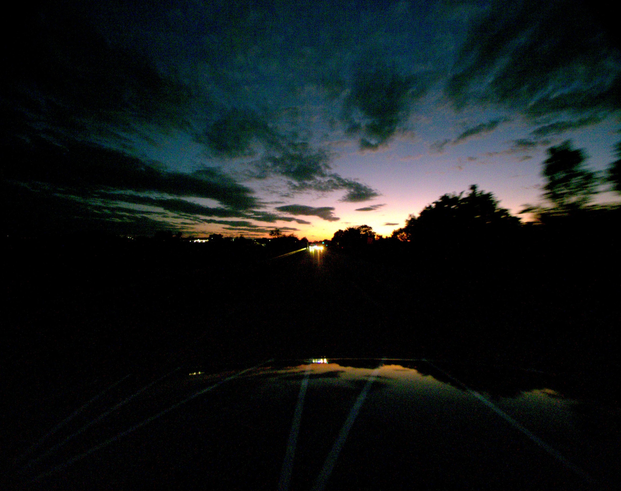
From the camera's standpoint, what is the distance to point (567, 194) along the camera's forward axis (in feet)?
55.6

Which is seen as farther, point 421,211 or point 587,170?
point 421,211

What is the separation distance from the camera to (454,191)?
3470 centimetres

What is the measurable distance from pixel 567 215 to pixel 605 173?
393 centimetres

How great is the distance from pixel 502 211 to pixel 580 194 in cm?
992

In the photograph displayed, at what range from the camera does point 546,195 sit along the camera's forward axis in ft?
61.5

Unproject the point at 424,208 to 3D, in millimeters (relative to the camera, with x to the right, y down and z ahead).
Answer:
(20351, -7039, 39433)

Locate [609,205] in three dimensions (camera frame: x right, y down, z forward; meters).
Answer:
(21.99, -3.16, 16.12)

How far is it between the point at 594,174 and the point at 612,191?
3.15 meters

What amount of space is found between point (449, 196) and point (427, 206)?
4.95 metres

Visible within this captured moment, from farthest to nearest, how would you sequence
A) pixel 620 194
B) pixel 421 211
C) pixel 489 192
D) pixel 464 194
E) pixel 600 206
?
pixel 421 211 > pixel 464 194 > pixel 489 192 > pixel 600 206 > pixel 620 194

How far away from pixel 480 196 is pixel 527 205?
7.94 m

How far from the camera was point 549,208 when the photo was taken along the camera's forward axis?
19.8 m

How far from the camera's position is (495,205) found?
84.2ft

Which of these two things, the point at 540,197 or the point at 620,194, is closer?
the point at 620,194

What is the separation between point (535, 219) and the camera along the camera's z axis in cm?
2016

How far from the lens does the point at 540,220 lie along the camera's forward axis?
19134 mm

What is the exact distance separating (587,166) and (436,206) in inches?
745

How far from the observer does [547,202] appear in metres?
19.8

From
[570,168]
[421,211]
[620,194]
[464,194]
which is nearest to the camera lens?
[620,194]

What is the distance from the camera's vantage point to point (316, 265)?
18082 millimetres

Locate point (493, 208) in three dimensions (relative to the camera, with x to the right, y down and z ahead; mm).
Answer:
(21747, -4661, 26083)
